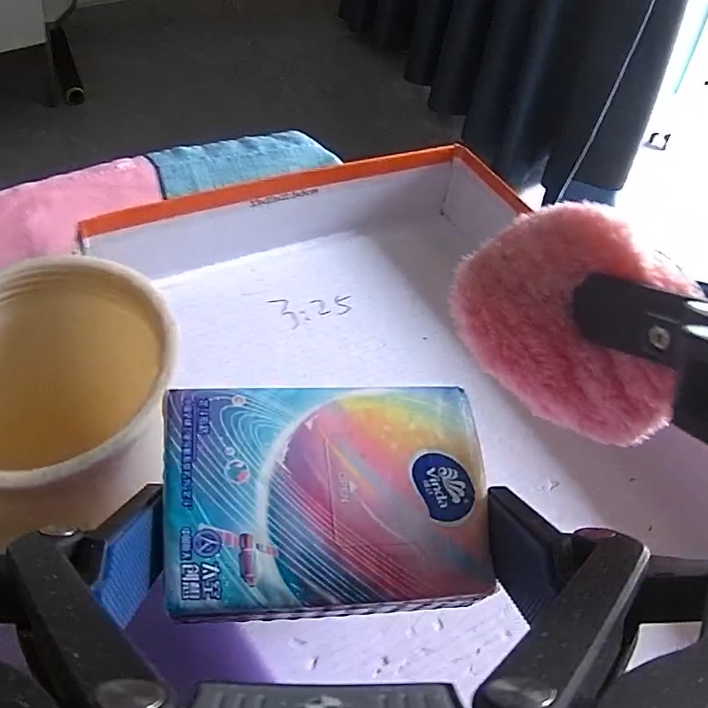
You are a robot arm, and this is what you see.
Query: For a time-of-flight sensor at the lens, would the beige cup at (32, 388) or the small colourful tissue pack at (303, 501) return its echo earlier? Answer the small colourful tissue pack at (303, 501) or the beige cup at (32, 388).
Result: the small colourful tissue pack
Query: To set a block down between the small colourful tissue pack at (303, 501) and the beige cup at (32, 388) in the image, which side of the small colourful tissue pack at (303, 501) should it go on, right or left?
Result: left
Query: If objects in the photo were listed from top to bottom, which of the small colourful tissue pack at (303, 501) or the beige cup at (32, 388) would come earlier?
Result: the beige cup
Query: If the beige cup at (32, 388) were shoved straight toward the small colourful tissue pack at (303, 501), which way would it slide in the camera's view, right or left?
Result: right
